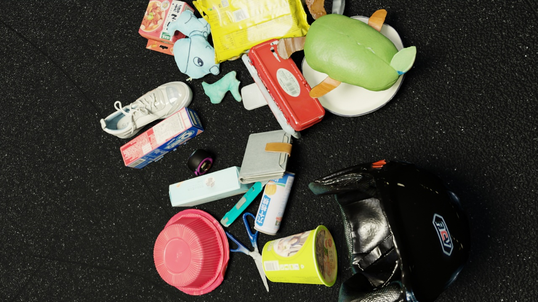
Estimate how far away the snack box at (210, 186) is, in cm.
85.0
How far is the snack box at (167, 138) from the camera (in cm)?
92.7
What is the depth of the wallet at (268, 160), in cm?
79.8
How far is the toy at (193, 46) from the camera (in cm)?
91.9
